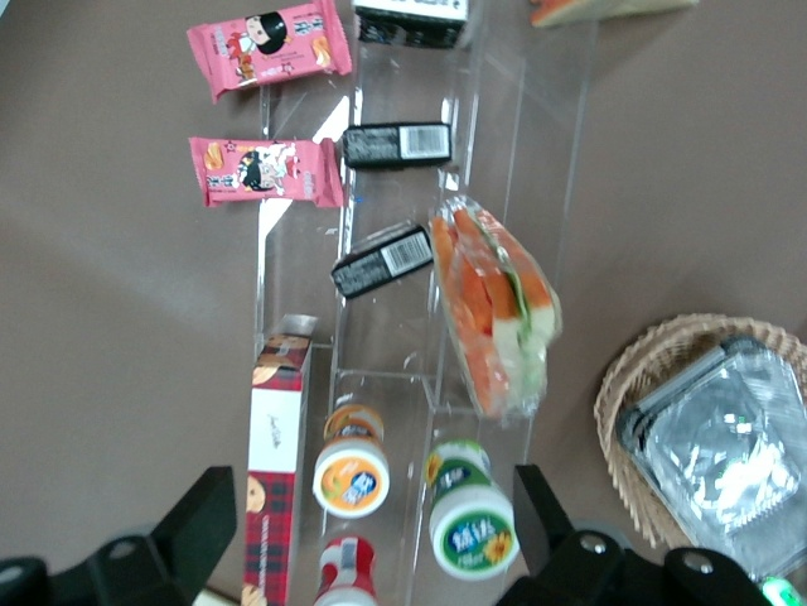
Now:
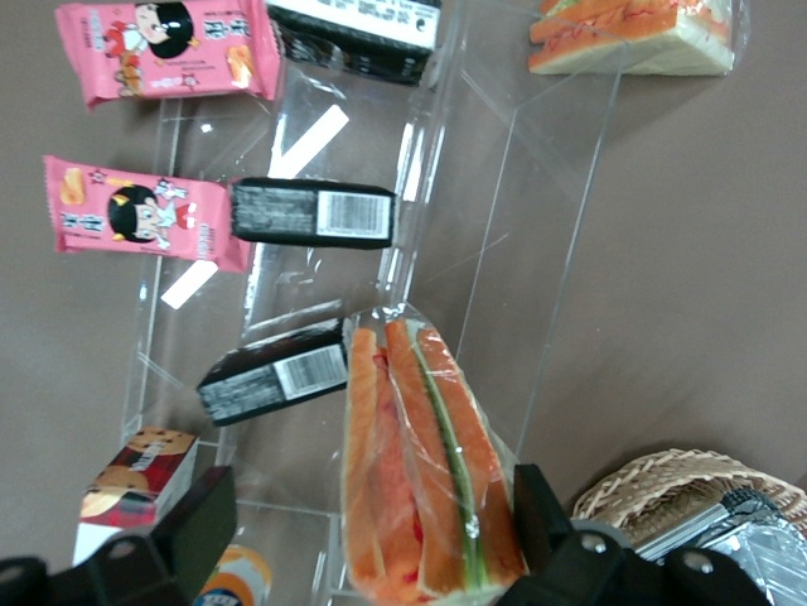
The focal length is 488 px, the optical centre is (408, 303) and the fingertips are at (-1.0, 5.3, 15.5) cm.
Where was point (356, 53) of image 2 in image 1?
[413, 30]
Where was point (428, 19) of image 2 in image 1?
[461, 0]
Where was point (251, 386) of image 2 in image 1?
[367, 268]
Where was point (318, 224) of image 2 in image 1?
[401, 150]
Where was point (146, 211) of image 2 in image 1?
[266, 167]
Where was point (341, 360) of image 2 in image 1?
[425, 243]
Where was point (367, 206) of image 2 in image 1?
[432, 134]
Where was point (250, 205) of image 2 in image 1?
[355, 142]
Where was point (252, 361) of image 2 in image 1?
[365, 251]
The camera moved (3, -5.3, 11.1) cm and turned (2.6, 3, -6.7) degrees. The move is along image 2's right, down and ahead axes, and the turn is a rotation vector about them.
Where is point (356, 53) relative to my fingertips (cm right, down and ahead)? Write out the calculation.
Same point in image 1: (413, 30)
Lens distortion: small
With the camera's turn undone = (413, 30) rotated by (-2.6, -3, 6.7) degrees = (417, 59)
Shift in x = 417 − 356 = 61 px
Pixels from centre = 417 − 408 = 9 px
Depth = (focal length × move right − pixels from centre × move ahead) ÷ shift = (488 × 3 − 9 × 11.1) ÷ 61 = (1464 − 99.9) ÷ 61 = 1364.1 ÷ 61 = 22.4 cm
Right of the camera = (x − centre x) × depth ÷ focal length = (356 − 408) × 22.4 ÷ 488 = -2.4 cm
Down from the camera = (y − centre y) × depth ÷ focal length = (53 − 303) × 22.4 ÷ 488 = -11.5 cm
From the fingertips = (right, down, depth) − fingertips = (-2.4, -11.5, 22.4) − (-1.0, 5.3, 15.5) = (-1.4, -16.8, 6.9) cm
Would closing now pinch that exact spot? no
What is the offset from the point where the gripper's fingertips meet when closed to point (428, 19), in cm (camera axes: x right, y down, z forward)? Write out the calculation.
Same point in image 1: (461, 0)
Lens distortion: small
With the camera's turn undone = (461, 0) rotated by (-2.6, -3, 6.7) degrees = (467, 38)
Shift in x = 467 − 428 = 39 px
Pixels from centre = 467 − 408 = 59 px
Depth = (focal length × move right − pixels from centre × move ahead) ÷ shift = (488 × 3 − 59 × 11.1) ÷ 39 = (1464 − 654.9) ÷ 39 = 809.1 ÷ 39 = 20.7 cm
Right of the camera = (x − centre x) × depth ÷ focal length = (428 − 408) × 20.7 ÷ 488 = 0.8 cm
Down from the camera = (y − centre y) × depth ÷ focal length = (19 − 303) × 20.7 ÷ 488 = -12.0 cm
From the fingertips = (right, down, depth) − fingertips = (0.8, -12.0, 20.7) − (-1.0, 5.3, 15.5) = (1.8, -17.3, 5.2) cm
Would closing now pinch that exact spot? no
